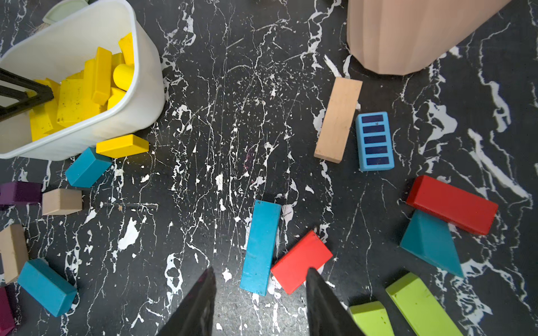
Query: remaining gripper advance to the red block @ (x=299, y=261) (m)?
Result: Around 0.072 m to go.
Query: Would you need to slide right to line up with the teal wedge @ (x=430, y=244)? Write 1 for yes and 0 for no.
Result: 1
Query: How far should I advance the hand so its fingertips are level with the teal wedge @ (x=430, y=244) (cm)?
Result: It's 5.7 cm.
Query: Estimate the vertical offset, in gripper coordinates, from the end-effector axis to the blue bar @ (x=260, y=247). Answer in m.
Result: The up/down offset of the blue bar @ (x=260, y=247) from the tool axis, in gripper coordinates, is 0.072 m down.
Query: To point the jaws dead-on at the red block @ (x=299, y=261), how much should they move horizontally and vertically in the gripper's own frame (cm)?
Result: The gripper should go 3.8 cm to the right and 7.7 cm down.
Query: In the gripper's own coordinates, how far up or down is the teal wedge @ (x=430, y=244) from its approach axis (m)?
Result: Go 0.038 m down.
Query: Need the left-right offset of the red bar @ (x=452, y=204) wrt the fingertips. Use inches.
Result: Looks like 6.9 in to the right.
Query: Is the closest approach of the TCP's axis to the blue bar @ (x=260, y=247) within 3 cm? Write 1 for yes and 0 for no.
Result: 0
